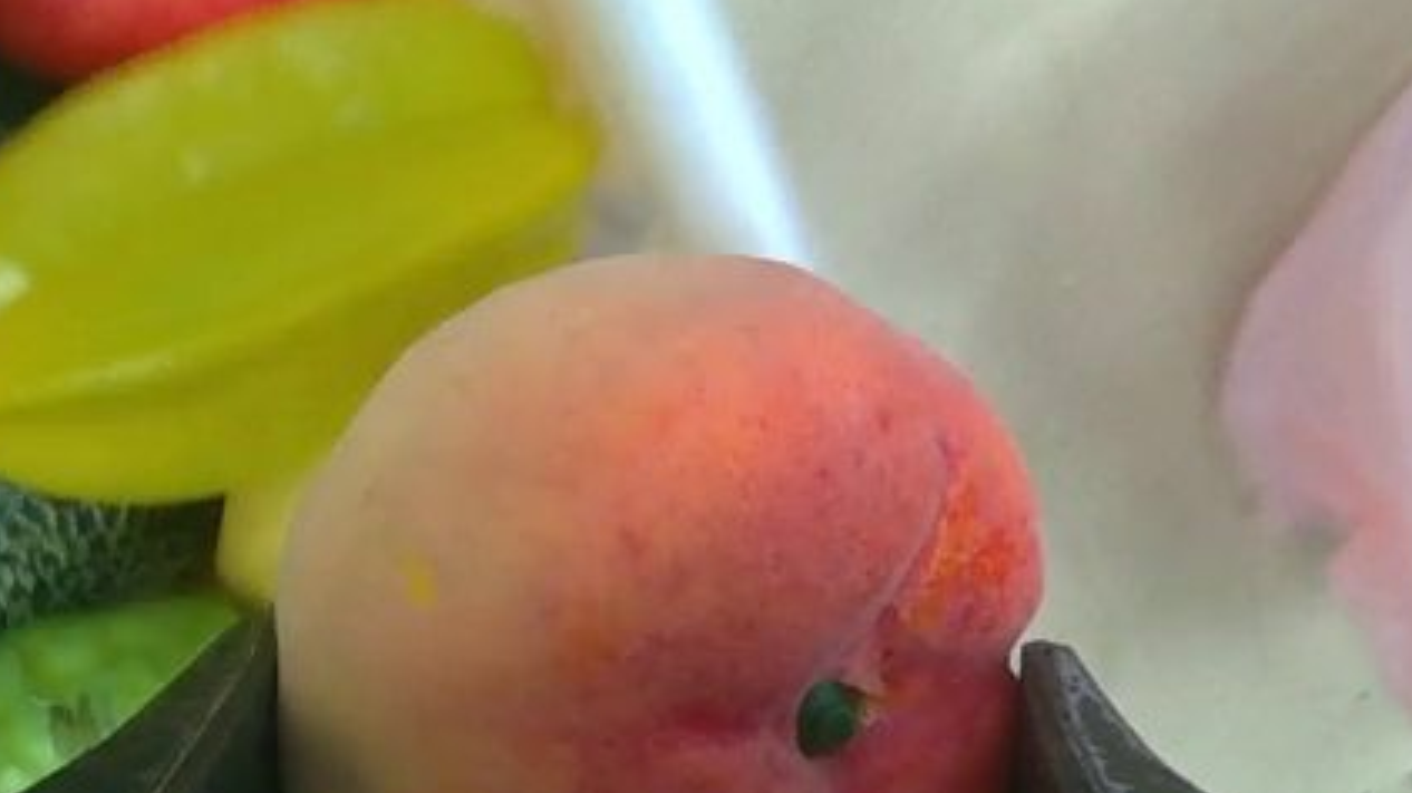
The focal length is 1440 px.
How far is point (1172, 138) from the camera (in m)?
0.344
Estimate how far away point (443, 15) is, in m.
0.191
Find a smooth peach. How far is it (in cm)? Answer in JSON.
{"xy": [657, 573], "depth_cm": 11.0}
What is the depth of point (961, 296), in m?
0.343
